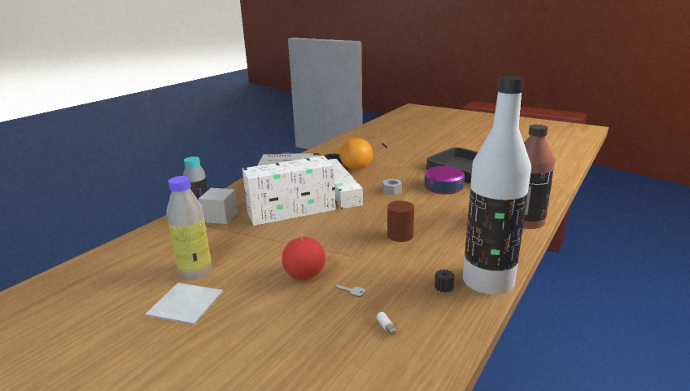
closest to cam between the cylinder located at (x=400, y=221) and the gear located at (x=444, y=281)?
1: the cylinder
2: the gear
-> 2
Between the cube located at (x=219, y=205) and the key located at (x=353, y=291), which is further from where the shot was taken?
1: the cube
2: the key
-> 1
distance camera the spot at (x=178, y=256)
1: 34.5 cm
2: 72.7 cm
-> 2
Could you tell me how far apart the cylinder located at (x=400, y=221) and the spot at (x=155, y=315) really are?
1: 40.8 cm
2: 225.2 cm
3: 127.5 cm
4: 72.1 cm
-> 1
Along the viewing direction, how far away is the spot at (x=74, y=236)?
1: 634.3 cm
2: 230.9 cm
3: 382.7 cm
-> 2
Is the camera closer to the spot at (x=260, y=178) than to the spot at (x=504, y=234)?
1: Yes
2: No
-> 2
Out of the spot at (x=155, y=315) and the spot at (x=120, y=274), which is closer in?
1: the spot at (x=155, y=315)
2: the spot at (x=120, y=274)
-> 1
